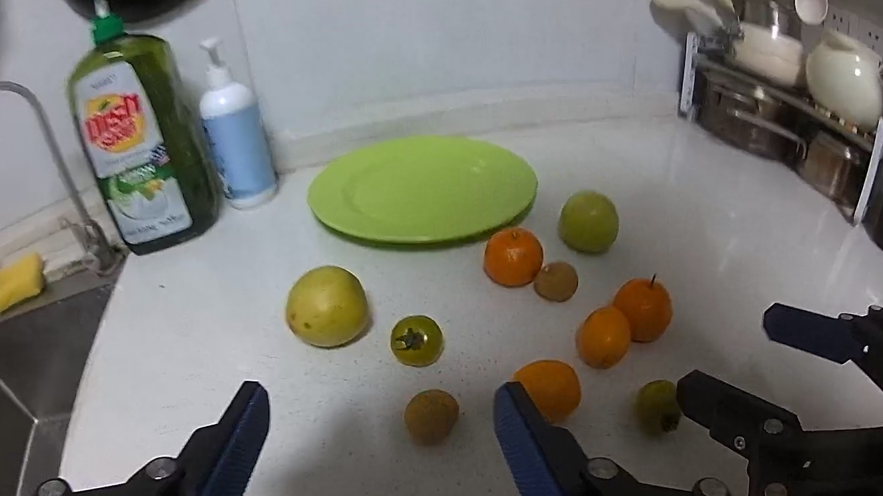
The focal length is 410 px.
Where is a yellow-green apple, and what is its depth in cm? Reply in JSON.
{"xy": [328, 307], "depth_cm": 23.1}
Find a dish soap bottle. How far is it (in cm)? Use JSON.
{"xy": [146, 150], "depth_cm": 32.0}
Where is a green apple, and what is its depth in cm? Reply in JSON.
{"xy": [588, 221], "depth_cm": 27.9}
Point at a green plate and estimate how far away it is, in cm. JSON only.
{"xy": [423, 190], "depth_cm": 39.7}
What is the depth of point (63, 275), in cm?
41.2
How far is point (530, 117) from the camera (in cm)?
52.2
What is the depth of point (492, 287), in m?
0.282
